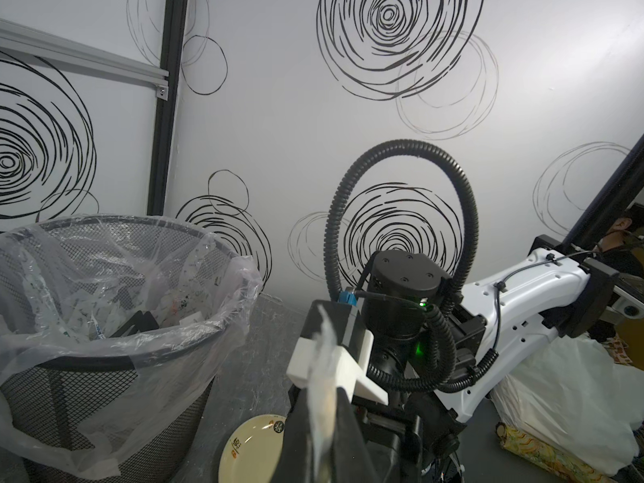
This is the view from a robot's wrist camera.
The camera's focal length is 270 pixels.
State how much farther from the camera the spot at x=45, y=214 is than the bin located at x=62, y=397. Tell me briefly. 0.312 meters farther.
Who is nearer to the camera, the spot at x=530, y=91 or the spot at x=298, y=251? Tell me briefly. That would be the spot at x=530, y=91.
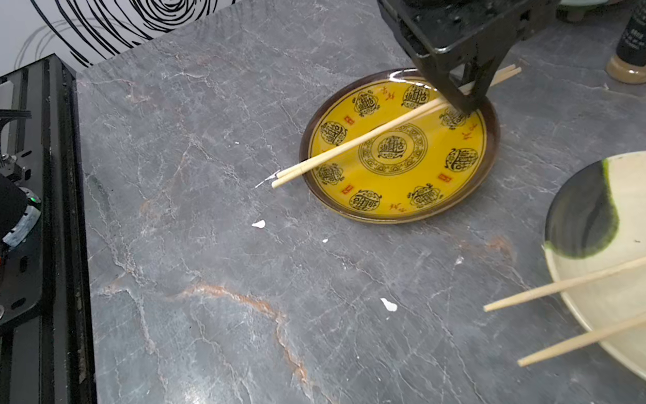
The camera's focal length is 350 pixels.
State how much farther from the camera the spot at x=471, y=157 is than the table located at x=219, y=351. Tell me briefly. 0.042 meters farther.
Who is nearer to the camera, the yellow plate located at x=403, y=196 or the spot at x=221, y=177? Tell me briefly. That would be the yellow plate located at x=403, y=196.
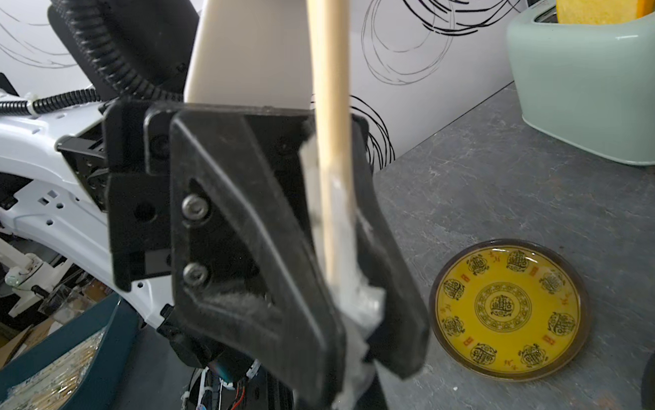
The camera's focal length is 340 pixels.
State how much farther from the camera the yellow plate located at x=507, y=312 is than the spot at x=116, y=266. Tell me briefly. 0.229 meters farther.
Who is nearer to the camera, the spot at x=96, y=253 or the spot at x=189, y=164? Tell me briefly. That would be the spot at x=189, y=164.
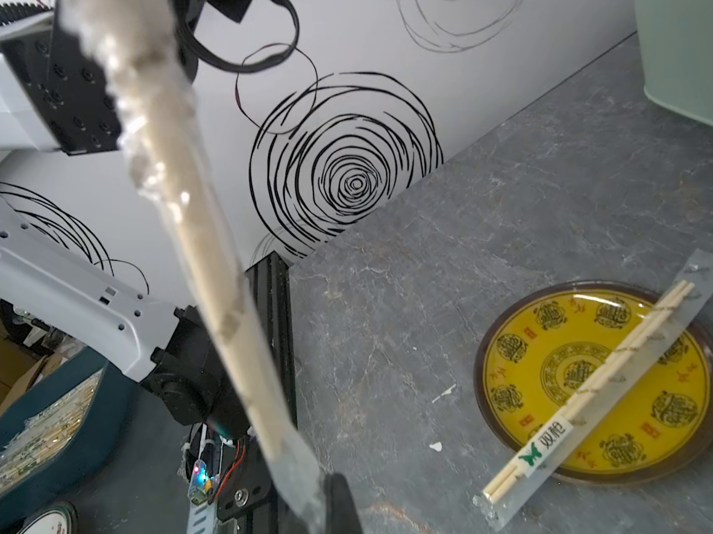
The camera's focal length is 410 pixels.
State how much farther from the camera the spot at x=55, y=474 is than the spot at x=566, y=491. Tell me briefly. 0.255 meters farther.
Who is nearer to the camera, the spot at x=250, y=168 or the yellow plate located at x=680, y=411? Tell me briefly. That would be the yellow plate located at x=680, y=411.
